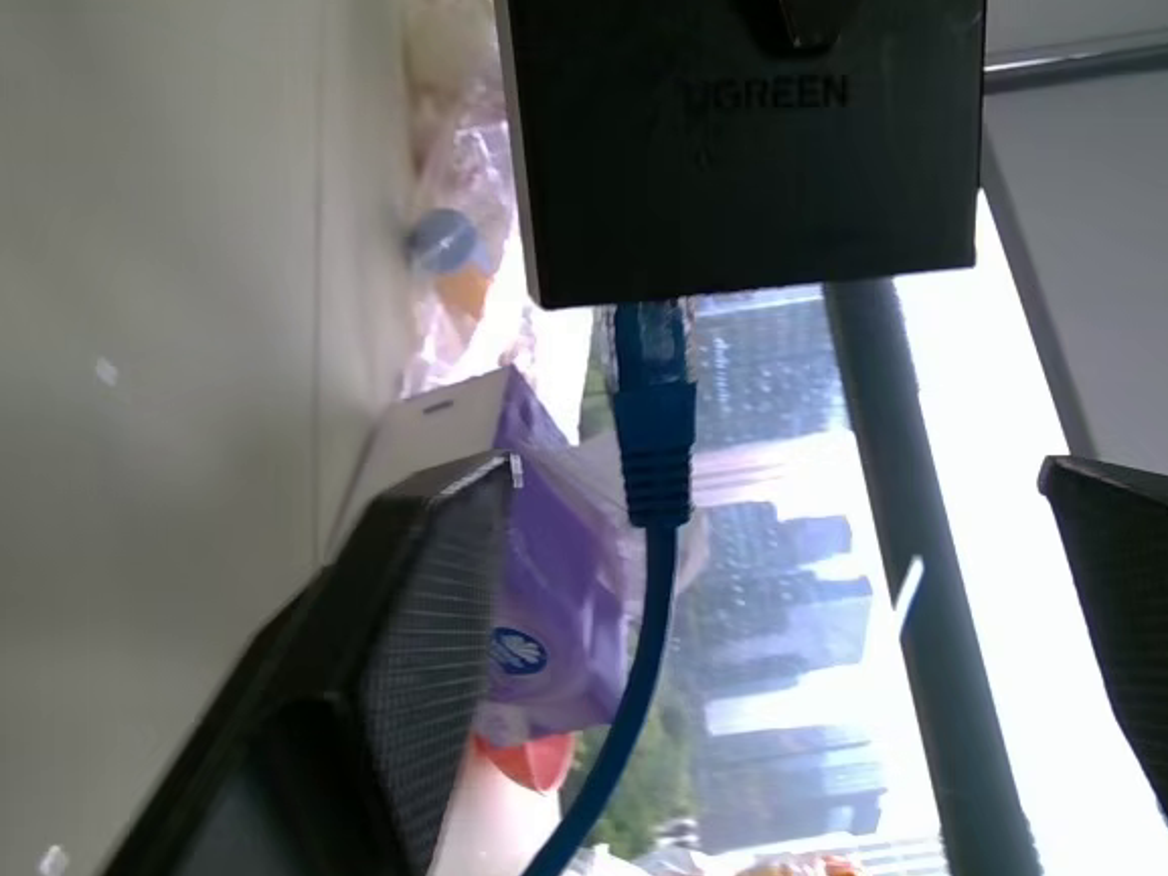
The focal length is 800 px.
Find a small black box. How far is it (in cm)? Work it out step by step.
Location: (743, 116)
Opposite edges: (513, 126), (978, 126)
Apparent span = 978 − 513 = 465 px
Physical span ≈ 5.4 cm
Distance = focal length × physical span / apparent span = 800 × 5.4 / 465 = 9.3 cm
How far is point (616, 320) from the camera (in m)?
0.101
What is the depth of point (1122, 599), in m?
0.084
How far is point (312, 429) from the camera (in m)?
0.249
